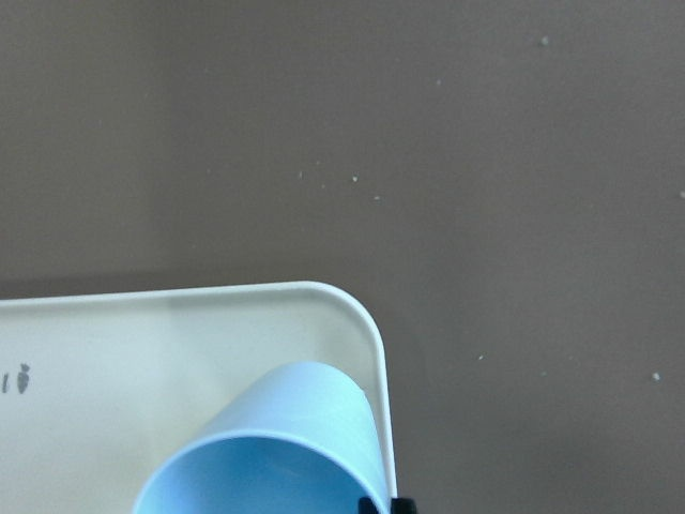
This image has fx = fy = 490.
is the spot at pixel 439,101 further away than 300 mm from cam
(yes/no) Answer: no
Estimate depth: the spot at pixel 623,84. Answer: 19.8 cm
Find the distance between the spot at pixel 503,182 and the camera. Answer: 21.1 cm
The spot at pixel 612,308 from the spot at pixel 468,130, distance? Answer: 9.7 cm
